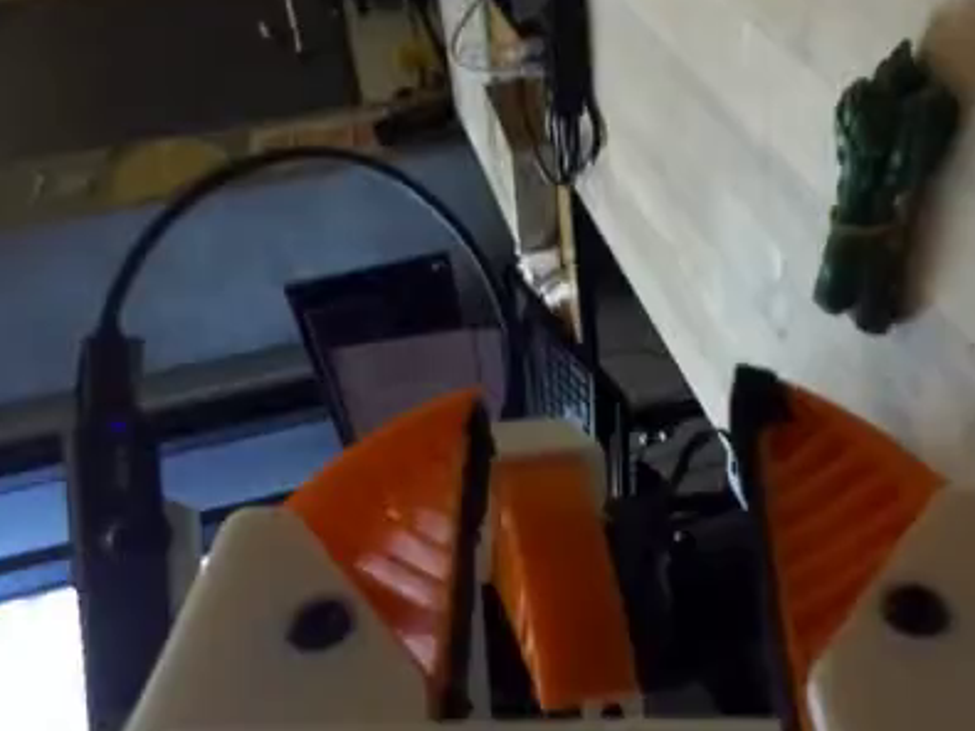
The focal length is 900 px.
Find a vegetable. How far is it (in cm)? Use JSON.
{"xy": [879, 183], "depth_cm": 30.8}
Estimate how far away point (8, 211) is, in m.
3.073
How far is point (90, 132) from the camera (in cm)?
422.2
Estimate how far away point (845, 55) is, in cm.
36.1
